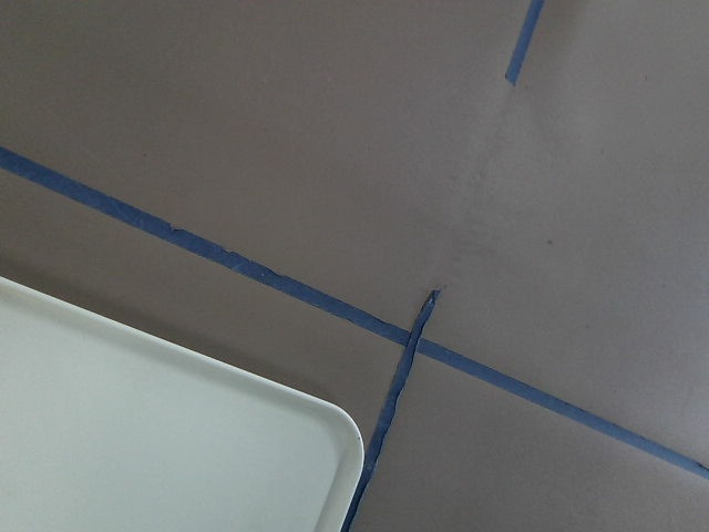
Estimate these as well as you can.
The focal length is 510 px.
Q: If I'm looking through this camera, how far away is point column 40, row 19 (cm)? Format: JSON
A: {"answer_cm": 27.5}
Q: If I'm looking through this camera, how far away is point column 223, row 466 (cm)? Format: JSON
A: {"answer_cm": 29.3}
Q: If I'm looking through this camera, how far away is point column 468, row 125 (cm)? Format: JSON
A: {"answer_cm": 36.5}
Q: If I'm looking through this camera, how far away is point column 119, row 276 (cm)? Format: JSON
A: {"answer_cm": 28.2}
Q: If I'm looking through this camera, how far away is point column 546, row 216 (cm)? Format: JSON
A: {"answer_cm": 38.5}
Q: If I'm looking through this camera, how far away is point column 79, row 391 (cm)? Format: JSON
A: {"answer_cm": 27.0}
